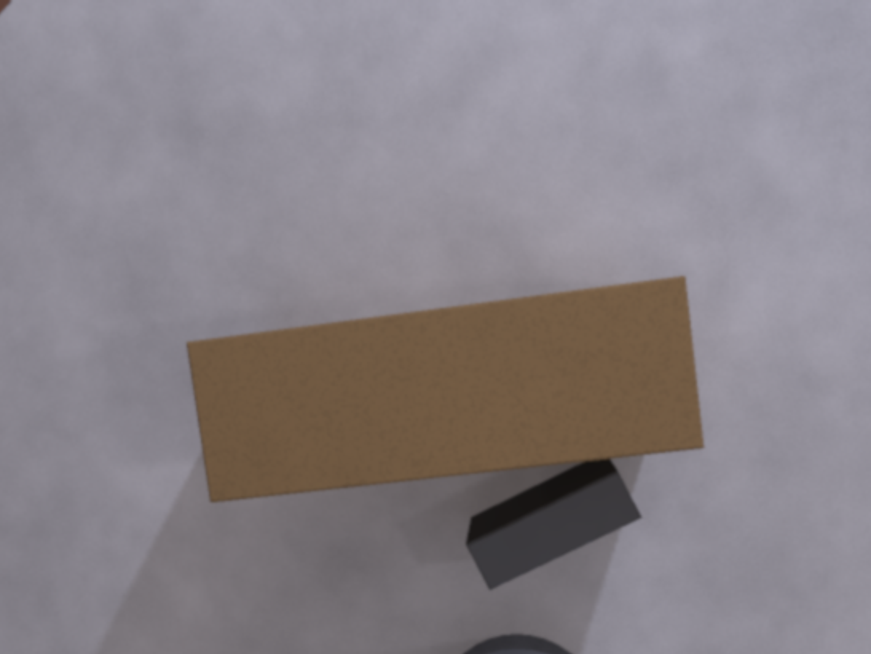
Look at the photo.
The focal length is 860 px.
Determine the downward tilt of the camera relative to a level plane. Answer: 85°
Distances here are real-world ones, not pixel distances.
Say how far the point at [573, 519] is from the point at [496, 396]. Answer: 6 cm
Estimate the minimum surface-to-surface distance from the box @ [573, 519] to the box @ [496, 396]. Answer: 1 cm
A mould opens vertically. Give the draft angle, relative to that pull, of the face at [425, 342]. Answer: 90°
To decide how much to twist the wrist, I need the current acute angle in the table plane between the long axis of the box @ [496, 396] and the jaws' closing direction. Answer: 7°
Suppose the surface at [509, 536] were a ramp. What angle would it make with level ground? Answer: 1°
